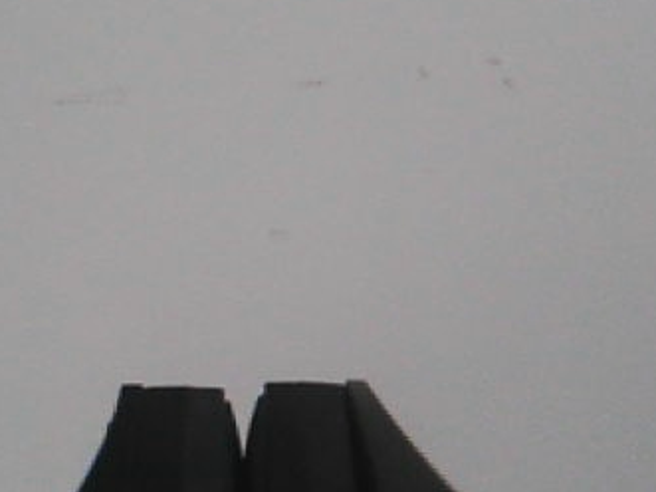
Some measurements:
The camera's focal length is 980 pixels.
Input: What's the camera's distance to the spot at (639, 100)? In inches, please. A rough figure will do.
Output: 29 inches
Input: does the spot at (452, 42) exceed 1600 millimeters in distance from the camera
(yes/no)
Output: no
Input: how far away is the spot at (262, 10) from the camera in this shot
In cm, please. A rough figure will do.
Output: 74 centimeters
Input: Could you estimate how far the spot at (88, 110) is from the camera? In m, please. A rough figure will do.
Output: 0.75 meters
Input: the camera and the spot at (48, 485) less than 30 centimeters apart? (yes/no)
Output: no
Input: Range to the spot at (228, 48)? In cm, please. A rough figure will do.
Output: 74 centimeters
